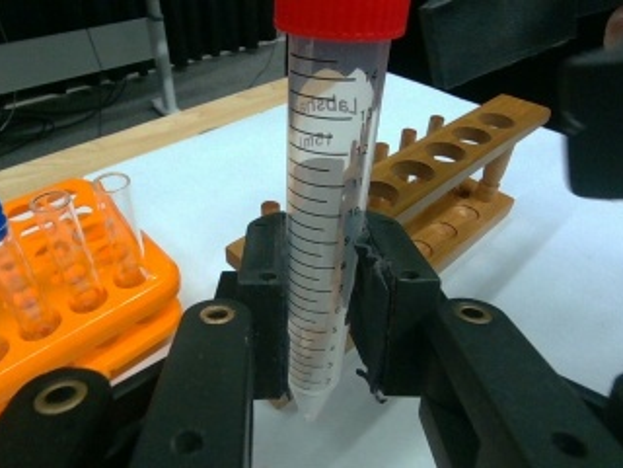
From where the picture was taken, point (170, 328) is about 0.219 m away.
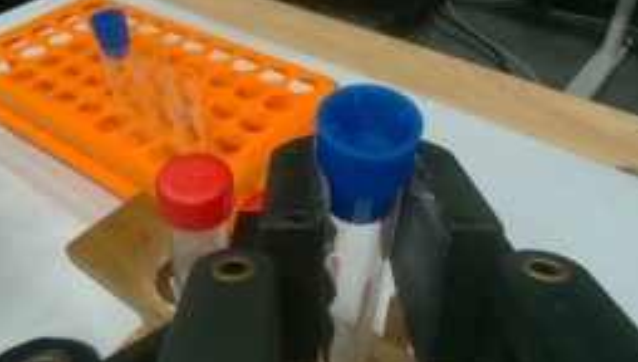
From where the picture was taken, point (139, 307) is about 0.173 m away.
